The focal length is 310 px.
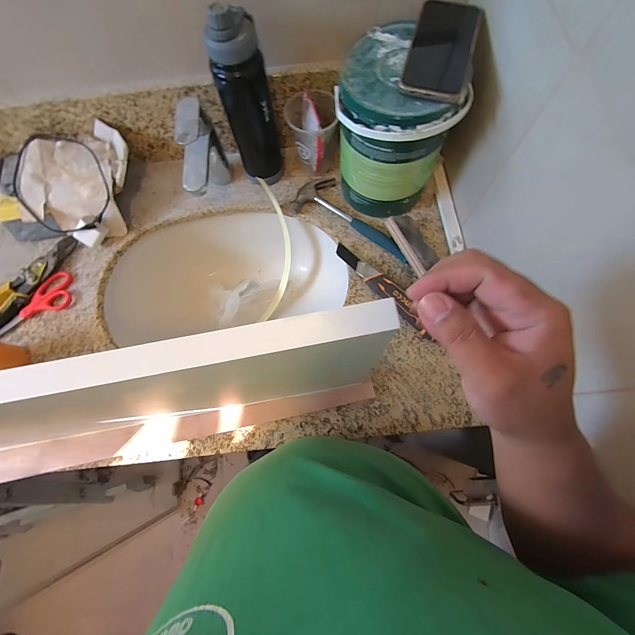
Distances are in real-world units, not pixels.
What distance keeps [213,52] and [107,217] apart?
34.3 centimetres

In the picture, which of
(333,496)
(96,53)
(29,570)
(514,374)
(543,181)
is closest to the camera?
(514,374)

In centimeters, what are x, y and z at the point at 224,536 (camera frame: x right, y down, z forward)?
(-8.1, 19.0, 27.2)

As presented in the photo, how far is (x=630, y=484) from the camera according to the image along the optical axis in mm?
281

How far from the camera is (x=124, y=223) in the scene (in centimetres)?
60.7

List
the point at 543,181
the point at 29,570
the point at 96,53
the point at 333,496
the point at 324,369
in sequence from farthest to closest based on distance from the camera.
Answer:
the point at 29,570 → the point at 96,53 → the point at 324,369 → the point at 543,181 → the point at 333,496

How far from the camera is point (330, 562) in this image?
0.677 ft

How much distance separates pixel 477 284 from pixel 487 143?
1.301 ft

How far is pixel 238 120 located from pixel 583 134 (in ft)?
1.53

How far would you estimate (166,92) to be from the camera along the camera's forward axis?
1.745 feet

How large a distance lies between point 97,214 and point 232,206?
0.24 metres

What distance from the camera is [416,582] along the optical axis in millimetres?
180

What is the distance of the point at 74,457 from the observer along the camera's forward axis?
483 millimetres

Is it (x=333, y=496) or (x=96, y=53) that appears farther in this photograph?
(x=96, y=53)

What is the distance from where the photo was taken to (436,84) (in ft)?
1.79

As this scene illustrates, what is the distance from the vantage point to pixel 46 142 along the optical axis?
1.849 feet

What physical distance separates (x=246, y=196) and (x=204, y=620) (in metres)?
0.62

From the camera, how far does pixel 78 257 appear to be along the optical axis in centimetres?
60.6

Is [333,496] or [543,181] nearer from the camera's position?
[333,496]

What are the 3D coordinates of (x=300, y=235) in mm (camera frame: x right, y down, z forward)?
(-40, -189, 723)

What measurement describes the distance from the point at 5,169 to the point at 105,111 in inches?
8.90

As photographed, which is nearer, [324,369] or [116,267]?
[324,369]

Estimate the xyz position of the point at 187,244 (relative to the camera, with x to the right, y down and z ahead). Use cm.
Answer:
(-28.6, -16.1, 68.7)
